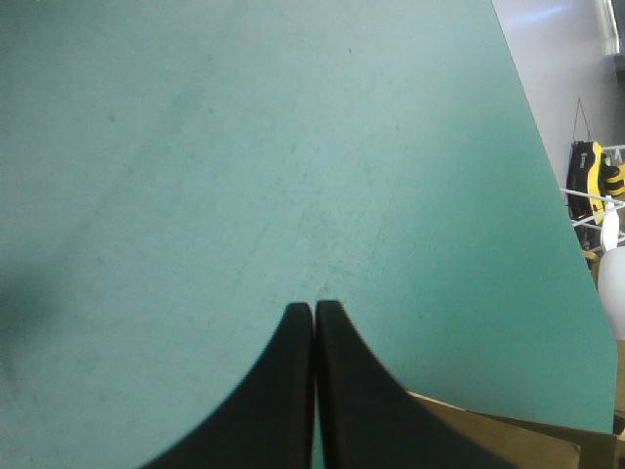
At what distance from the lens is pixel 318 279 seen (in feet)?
0.854

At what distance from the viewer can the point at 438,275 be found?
1.233 feet

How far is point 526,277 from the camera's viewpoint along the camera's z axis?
548 mm

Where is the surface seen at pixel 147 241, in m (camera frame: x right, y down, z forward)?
(-0.060, 0.012, 0.182)

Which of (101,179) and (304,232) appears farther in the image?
(304,232)

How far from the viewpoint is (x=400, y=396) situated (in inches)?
3.00

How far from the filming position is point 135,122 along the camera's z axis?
18.0cm

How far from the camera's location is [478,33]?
466 millimetres

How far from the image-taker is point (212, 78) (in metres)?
0.210

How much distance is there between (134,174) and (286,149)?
3.41 inches

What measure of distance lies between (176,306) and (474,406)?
1.055 ft

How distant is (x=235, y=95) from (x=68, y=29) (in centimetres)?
7.4

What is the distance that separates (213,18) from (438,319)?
0.271 m

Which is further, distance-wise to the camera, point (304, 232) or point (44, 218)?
point (304, 232)

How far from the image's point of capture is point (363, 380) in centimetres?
8.1

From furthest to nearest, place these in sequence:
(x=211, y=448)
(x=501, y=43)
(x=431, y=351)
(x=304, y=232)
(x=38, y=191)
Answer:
(x=501, y=43)
(x=431, y=351)
(x=304, y=232)
(x=38, y=191)
(x=211, y=448)

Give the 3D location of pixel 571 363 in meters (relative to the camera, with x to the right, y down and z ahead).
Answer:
(0.372, 0.218, 0.691)

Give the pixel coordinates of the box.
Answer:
(508,441)
